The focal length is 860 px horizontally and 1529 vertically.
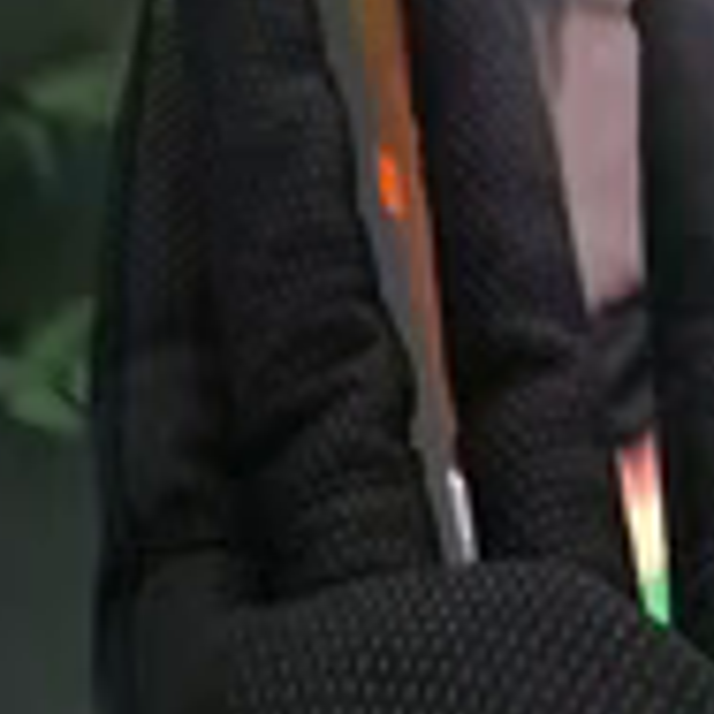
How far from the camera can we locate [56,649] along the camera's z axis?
0.676 feet

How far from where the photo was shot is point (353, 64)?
0.409 meters

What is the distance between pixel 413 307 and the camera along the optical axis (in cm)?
41.0

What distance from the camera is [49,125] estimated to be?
231mm

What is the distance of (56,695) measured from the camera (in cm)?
20.4

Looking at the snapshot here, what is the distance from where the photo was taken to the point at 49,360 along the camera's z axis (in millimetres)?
218

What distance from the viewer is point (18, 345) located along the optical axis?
0.695ft

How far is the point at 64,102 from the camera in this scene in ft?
0.780
